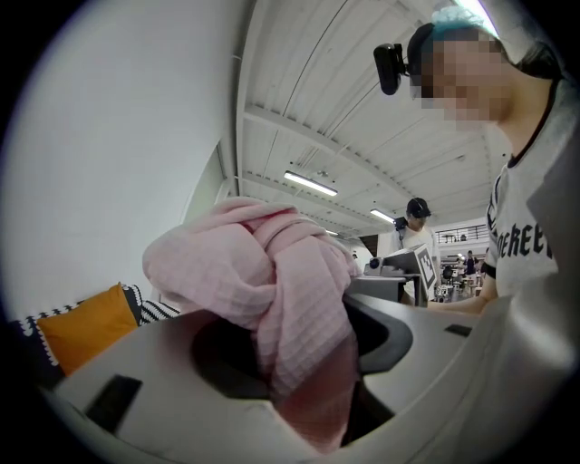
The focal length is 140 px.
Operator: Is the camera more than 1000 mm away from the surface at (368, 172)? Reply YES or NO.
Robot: YES
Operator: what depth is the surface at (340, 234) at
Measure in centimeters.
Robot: 449.2 cm
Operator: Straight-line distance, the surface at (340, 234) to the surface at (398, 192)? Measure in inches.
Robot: 94.4 in
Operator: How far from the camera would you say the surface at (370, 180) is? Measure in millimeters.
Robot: 2491 mm
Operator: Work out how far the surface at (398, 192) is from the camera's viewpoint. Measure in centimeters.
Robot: 234.1 cm
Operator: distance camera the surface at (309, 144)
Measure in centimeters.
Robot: 199.1 cm
